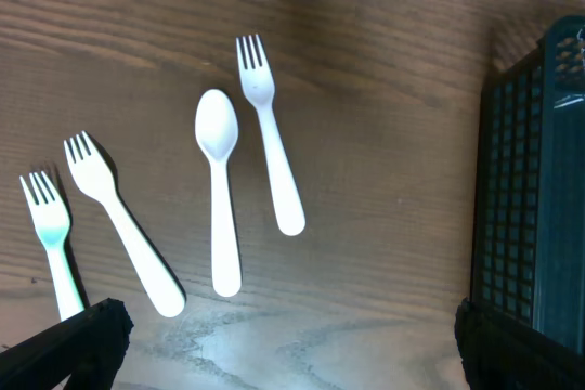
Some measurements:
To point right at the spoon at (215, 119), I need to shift 2.3in left and 0.2in up.
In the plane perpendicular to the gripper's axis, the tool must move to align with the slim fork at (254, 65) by 1.1in left and 1.6in up.
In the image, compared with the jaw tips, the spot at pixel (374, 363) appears lower.
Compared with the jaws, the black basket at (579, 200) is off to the right.
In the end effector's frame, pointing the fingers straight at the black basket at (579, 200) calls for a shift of 9.9in right and 2.5in down.
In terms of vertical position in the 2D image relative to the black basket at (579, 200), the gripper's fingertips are further down.
